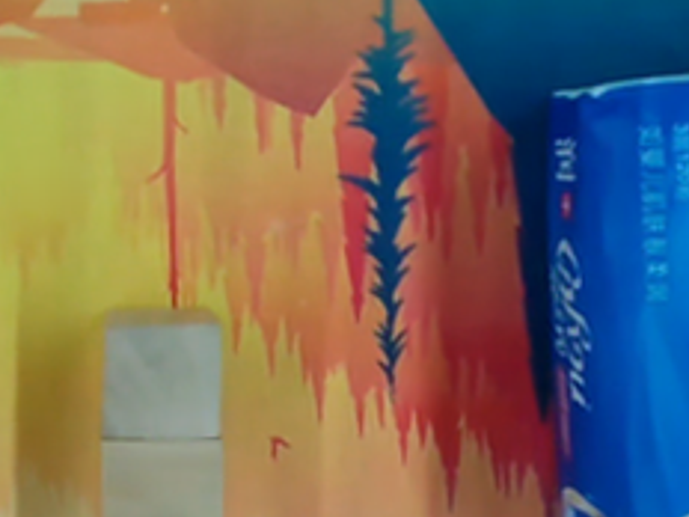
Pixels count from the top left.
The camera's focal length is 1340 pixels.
Find the distance between point 452,176 and the camera. In centimetres, please. -> 36.1 cm
The blocks seen at 161,473 to point 536,203, how far, in centimetres? -> 12.4 cm
Work out how far point 426,259 is from point 215,414. In centimetres, please. -> 7.5 cm
Work out how far point 536,203 is from the camera's viewpoint. In centimetres, please. -> 36.5 cm
